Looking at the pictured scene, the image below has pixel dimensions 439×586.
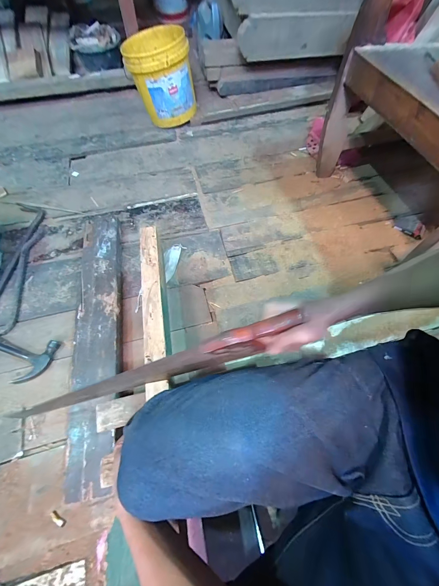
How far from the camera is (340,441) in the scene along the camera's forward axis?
29.7 centimetres

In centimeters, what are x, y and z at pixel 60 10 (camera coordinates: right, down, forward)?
(-98.2, -173.9, 151.4)

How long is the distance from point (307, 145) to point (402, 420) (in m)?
1.117

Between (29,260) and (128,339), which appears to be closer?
(128,339)

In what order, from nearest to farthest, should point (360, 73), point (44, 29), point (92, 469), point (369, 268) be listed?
point (92, 469)
point (360, 73)
point (369, 268)
point (44, 29)

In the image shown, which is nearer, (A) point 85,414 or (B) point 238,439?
(B) point 238,439

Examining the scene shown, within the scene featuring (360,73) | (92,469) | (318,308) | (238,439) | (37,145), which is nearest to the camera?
(238,439)

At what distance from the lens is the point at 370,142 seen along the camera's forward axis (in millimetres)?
897

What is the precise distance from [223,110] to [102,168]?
0.616 m

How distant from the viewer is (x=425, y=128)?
52.6 cm

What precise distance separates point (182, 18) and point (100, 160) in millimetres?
1772

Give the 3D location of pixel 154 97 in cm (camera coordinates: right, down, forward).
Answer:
(-27.0, -81.3, 102.3)

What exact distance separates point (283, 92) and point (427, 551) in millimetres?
1518

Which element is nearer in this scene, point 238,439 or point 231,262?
point 238,439

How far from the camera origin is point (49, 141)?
1.094m

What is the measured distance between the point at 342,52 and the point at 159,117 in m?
0.865

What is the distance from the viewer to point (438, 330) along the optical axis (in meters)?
0.657

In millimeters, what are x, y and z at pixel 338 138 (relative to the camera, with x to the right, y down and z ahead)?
(431, -561, 891)

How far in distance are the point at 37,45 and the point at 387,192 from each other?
179.3cm

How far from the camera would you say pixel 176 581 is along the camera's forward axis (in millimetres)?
234

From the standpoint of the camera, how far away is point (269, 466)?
281 millimetres

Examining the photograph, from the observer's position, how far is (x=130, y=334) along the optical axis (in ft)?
2.257

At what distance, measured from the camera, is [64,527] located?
0.497 metres
